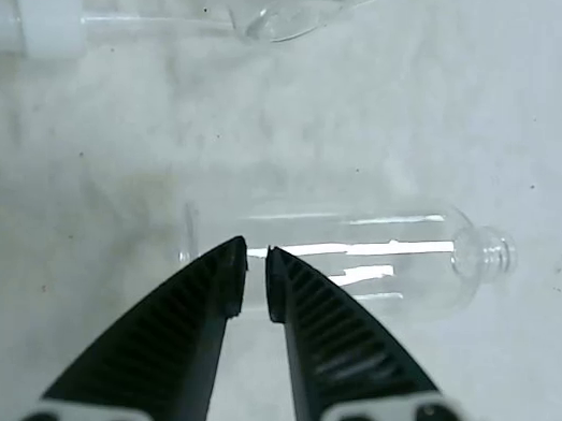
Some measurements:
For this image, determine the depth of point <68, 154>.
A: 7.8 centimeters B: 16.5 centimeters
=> B: 16.5 centimeters
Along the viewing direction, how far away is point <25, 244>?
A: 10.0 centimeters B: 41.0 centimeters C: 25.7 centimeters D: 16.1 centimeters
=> D: 16.1 centimeters
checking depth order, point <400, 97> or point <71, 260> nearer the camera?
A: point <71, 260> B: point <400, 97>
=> A: point <71, 260>
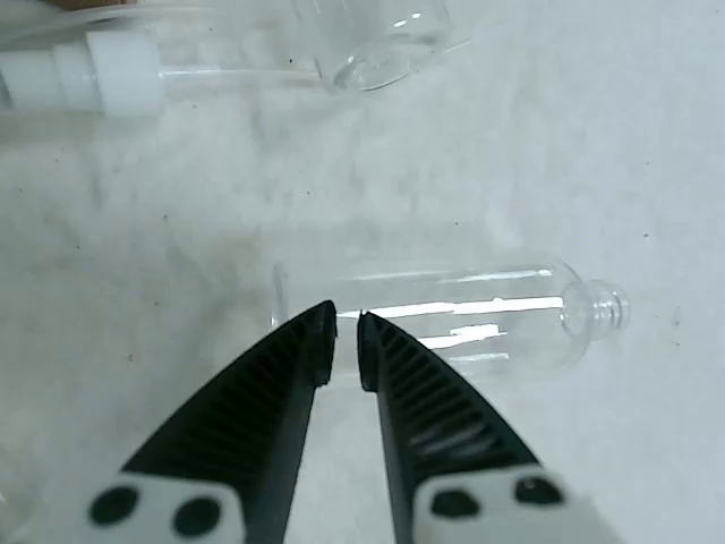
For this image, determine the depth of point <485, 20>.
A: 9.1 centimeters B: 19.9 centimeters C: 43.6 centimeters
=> B: 19.9 centimeters
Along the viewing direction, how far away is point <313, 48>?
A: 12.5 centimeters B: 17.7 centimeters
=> B: 17.7 centimeters
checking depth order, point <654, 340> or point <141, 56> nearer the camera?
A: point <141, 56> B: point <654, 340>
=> A: point <141, 56>
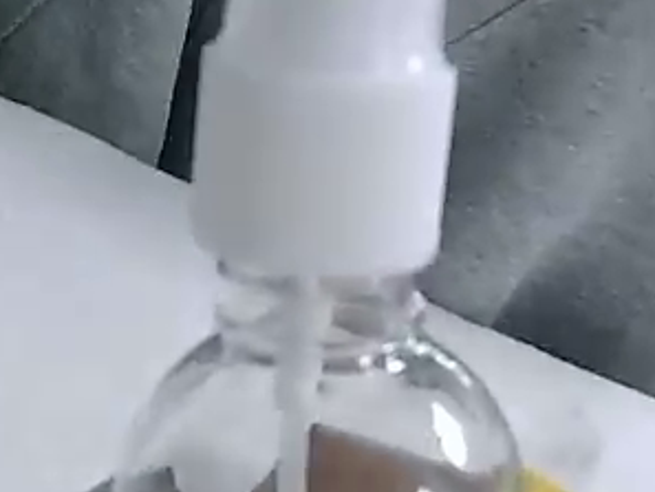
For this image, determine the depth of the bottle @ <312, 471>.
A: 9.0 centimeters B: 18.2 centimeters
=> A: 9.0 centimeters
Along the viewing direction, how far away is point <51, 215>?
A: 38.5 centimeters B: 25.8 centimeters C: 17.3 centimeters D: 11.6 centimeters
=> A: 38.5 centimeters
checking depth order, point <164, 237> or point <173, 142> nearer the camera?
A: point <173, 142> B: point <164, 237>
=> B: point <164, 237>
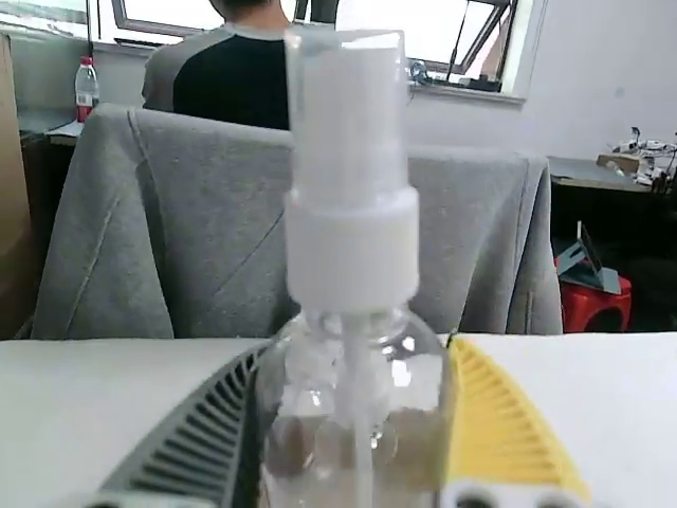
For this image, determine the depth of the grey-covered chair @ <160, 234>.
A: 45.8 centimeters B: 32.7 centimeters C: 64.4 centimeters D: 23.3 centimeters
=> A: 45.8 centimeters
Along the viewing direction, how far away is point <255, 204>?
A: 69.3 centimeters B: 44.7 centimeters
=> B: 44.7 centimeters
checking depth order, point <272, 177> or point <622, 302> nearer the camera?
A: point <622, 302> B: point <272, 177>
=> B: point <272, 177>
